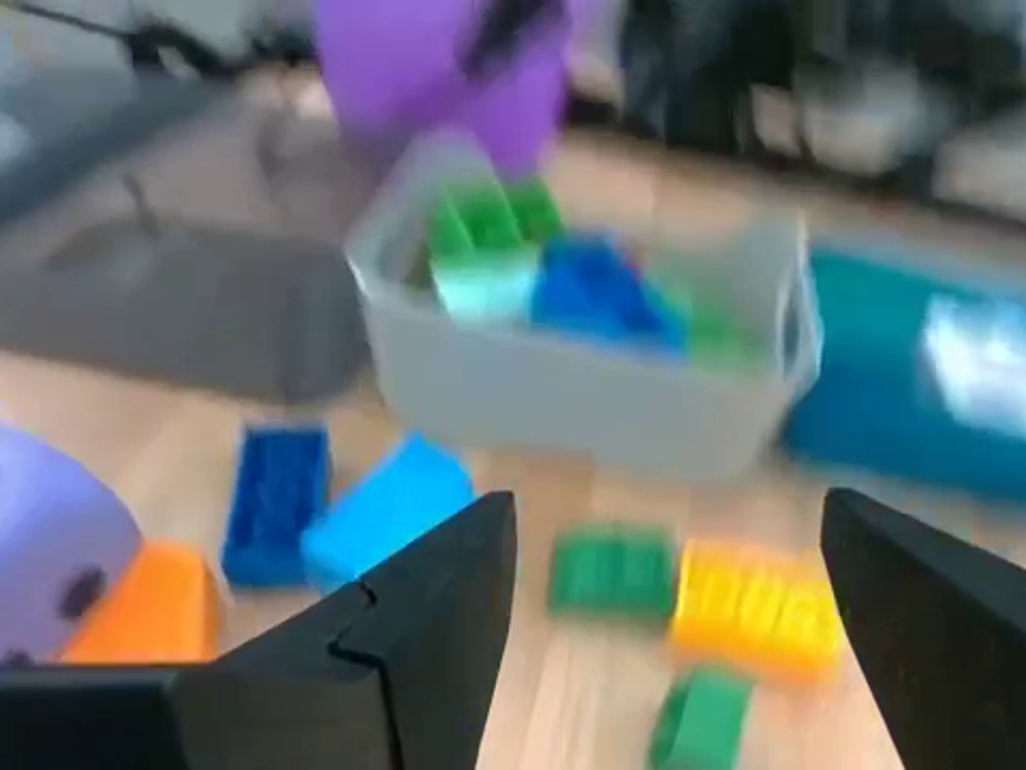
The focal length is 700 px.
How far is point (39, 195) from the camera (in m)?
0.36
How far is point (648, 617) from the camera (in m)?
0.27
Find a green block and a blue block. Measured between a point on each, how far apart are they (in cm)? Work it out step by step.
Green block: at (702, 724), depth ≈ 22.5 cm
Blue block: at (415, 490), depth ≈ 26.6 cm
Difference across the image ≈ 12.6 cm
Depth difference = 26.6 − 22.5 = 4.1 cm
Distance = √(difference across the image² + depth difference²) = √(12.6² + 4.1²) = 13.3 cm
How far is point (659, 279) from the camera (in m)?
0.40
